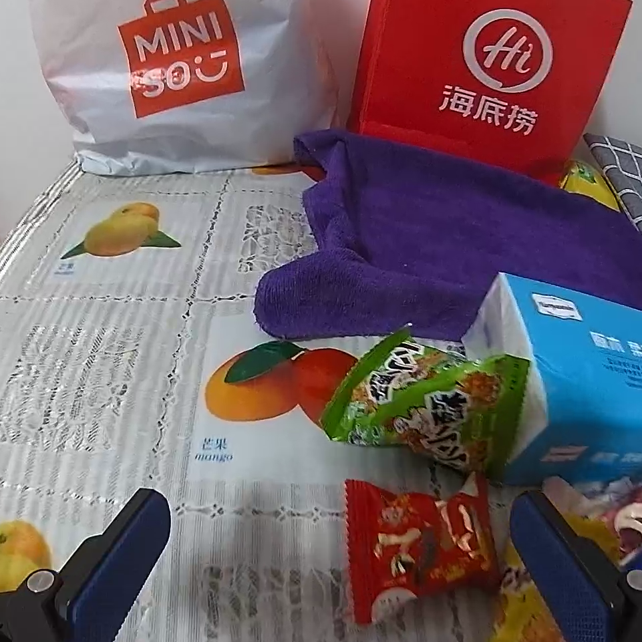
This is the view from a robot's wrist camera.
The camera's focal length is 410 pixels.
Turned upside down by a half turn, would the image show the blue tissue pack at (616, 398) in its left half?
Yes

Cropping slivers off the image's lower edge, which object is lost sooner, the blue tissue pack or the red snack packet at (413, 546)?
The red snack packet

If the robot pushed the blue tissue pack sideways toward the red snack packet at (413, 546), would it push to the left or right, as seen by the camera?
Left

